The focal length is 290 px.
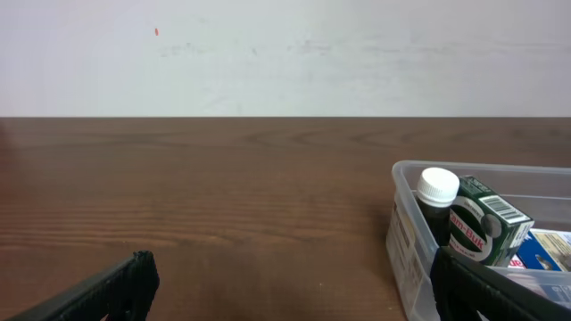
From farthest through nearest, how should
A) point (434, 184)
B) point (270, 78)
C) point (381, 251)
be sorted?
point (270, 78) → point (381, 251) → point (434, 184)

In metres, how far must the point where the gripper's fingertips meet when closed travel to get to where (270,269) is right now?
0.211

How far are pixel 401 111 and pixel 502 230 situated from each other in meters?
0.451

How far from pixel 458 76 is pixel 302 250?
50.9cm

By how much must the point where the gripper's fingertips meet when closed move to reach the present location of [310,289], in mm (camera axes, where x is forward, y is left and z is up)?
(178, -22, -87)

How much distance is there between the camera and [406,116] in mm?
633

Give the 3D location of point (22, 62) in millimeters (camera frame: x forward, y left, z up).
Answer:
(539, 498, 185)

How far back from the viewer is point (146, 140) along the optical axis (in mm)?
520

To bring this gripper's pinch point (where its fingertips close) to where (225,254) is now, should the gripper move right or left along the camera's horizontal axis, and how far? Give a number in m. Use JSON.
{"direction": "left", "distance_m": 0.065}

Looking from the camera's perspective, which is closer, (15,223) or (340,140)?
(15,223)

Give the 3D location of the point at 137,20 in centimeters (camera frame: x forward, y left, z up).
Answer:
(51.0, 26.6, 25.1)

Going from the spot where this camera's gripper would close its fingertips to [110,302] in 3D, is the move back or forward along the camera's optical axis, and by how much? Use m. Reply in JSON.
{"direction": "back", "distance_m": 0.023}

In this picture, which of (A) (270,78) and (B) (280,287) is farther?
(A) (270,78)

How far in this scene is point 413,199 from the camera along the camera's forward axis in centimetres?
23.3

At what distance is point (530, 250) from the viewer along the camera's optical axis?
0.275m

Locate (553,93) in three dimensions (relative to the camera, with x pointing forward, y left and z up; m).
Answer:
(0.619, -0.574, 0.147)

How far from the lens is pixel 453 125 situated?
60.7 cm

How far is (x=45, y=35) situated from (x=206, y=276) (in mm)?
546

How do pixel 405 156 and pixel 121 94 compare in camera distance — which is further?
pixel 121 94

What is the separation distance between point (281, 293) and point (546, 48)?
0.692 meters

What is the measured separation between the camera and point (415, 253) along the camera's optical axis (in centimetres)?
21.0

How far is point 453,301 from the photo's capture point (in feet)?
0.272

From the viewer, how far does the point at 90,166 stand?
445mm

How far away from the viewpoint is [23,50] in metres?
0.528

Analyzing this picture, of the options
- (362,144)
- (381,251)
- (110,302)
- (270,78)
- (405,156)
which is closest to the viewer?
(110,302)

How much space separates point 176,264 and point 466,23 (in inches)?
24.66

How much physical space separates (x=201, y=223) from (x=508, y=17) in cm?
64.7
